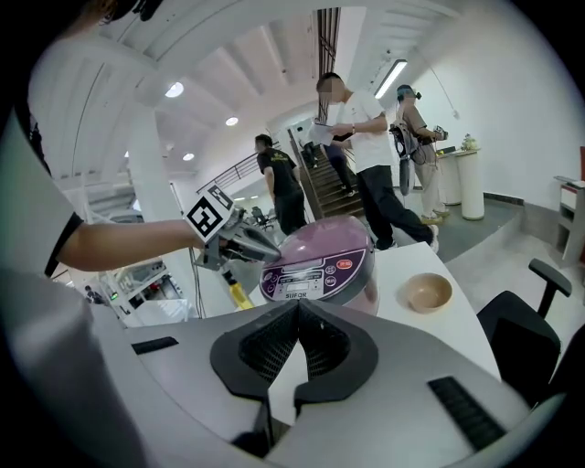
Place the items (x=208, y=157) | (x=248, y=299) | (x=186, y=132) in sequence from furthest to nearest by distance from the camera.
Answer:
(x=208, y=157), (x=186, y=132), (x=248, y=299)

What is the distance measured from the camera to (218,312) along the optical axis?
1.052m

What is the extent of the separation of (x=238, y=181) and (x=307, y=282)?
24.290 feet

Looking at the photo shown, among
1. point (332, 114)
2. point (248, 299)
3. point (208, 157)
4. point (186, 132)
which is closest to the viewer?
point (248, 299)

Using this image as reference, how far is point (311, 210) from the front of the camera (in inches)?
100.92

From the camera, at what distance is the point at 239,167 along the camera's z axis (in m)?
6.145

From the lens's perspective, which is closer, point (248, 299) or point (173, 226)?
point (173, 226)

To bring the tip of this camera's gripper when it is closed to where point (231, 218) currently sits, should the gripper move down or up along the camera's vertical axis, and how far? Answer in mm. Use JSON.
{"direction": "up", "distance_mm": 82}

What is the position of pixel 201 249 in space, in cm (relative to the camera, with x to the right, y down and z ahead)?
(-19.8, 3.2, 24.3)

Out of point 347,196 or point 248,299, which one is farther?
point 347,196

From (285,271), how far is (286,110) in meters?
7.726

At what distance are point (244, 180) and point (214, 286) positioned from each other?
6.416 meters

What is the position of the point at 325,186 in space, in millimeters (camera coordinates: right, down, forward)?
(689, -1221, 3501)

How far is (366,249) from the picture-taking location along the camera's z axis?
216 millimetres

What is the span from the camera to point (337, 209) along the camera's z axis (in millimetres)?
2828

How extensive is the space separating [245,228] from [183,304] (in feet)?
4.881

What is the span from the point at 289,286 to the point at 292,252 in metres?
0.082

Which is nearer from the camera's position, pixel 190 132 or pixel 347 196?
pixel 347 196

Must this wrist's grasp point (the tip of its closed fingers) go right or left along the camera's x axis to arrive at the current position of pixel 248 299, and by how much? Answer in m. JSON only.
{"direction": "left", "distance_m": 0.182}

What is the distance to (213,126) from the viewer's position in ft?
16.872

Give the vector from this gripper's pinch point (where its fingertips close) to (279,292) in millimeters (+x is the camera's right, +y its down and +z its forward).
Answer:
(-26, 44, 105)

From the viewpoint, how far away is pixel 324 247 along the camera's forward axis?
255mm

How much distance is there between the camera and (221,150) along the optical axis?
19.195 ft

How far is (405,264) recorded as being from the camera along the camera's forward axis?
0.403 m

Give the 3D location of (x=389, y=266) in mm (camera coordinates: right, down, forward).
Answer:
(322, 119, 435)

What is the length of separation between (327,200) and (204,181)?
22.891 ft

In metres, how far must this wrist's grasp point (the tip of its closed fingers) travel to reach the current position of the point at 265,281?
0.163
